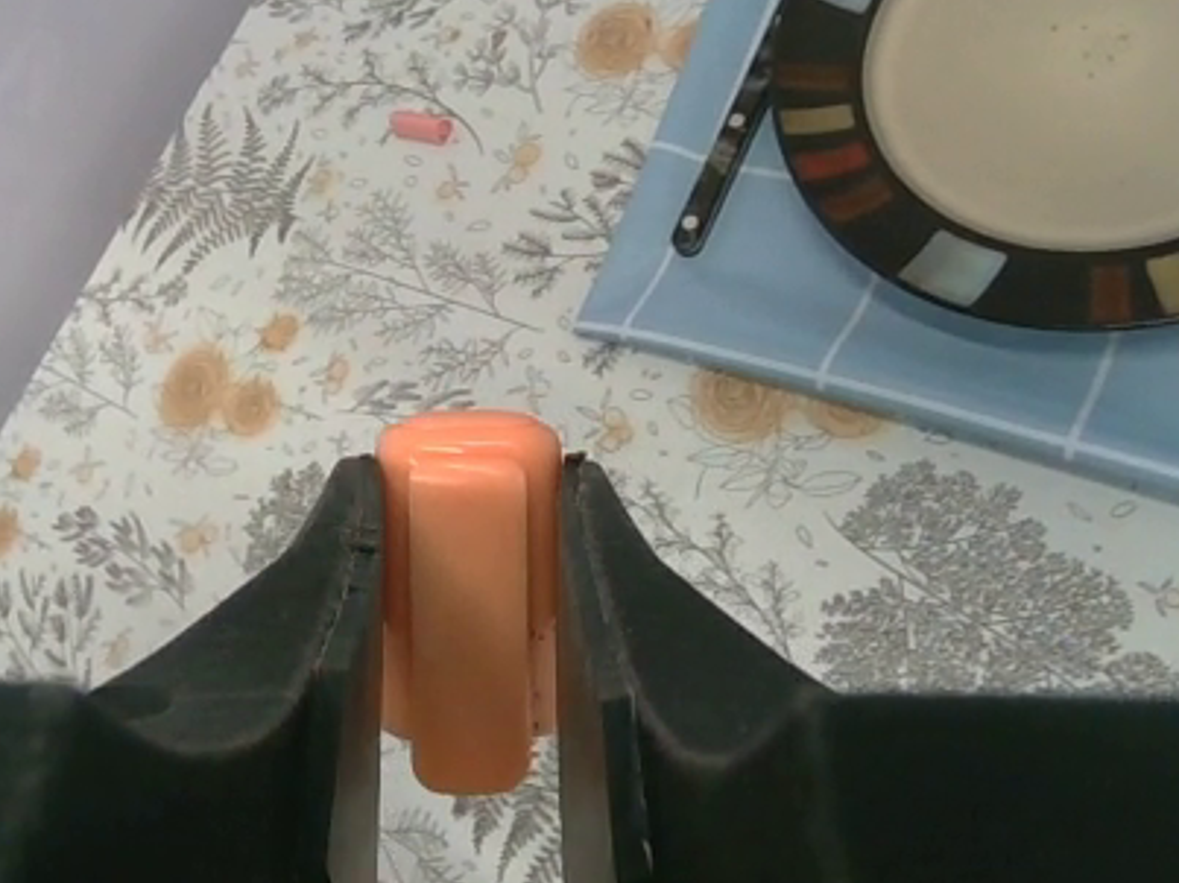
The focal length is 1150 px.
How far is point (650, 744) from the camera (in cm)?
6.8
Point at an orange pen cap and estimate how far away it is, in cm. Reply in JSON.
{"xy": [469, 595], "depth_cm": 13.7}
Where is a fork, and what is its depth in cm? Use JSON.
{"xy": [727, 156], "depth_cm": 45.8}
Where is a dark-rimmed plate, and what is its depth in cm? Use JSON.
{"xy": [1121, 39], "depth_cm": 39.6}
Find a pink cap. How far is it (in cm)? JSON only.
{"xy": [422, 127], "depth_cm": 55.1}
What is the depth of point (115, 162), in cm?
67.3
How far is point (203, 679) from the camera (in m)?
0.079
